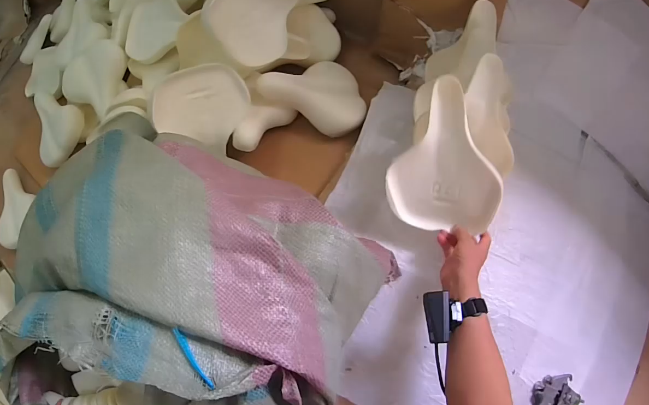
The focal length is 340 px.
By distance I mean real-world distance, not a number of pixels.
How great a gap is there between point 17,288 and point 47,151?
0.42 m

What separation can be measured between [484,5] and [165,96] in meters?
0.64

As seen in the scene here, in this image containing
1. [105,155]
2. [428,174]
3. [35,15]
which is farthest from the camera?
[35,15]

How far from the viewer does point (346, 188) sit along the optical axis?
0.65 metres

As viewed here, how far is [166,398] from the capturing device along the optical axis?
289mm

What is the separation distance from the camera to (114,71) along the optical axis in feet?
2.27

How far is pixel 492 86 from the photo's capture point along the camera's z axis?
1.737 feet

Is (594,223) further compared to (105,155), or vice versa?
(594,223)

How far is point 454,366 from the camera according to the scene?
1.231 feet

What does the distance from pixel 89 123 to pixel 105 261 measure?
669 millimetres

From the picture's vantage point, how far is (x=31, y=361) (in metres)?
0.41

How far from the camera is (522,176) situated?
633 mm

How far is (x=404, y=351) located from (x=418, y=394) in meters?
0.08

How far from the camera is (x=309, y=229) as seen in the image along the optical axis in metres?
0.43

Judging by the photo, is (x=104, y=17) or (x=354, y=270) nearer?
(x=354, y=270)

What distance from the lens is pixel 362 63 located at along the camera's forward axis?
880 mm

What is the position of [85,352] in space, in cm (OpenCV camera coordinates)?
(-24.8, 15.3, 25.9)

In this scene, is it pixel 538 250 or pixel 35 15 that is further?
pixel 35 15

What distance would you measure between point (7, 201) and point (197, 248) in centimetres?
83.3

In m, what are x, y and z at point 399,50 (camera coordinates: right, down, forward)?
(0.197, -0.391, 0.785)

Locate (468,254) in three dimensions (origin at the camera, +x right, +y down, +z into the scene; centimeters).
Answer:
(21.8, 7.3, 46.9)

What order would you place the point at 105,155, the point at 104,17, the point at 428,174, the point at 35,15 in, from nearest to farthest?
the point at 105,155, the point at 428,174, the point at 104,17, the point at 35,15

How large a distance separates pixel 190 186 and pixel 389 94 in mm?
500
